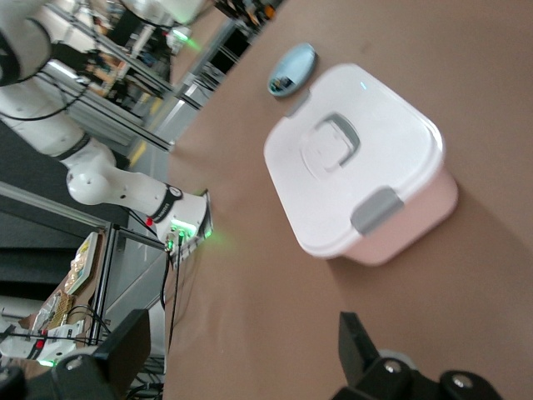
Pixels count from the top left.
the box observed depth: 46.3 cm
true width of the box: 32.2 cm
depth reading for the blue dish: 101.9 cm
